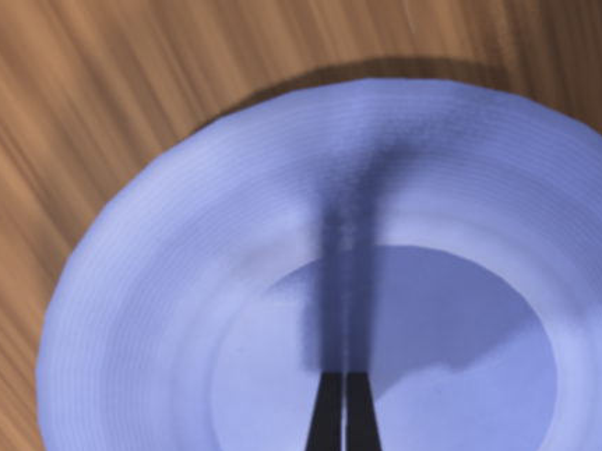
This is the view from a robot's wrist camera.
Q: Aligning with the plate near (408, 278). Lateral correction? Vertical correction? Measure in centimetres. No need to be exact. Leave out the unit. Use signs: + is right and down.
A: (+2, -4)
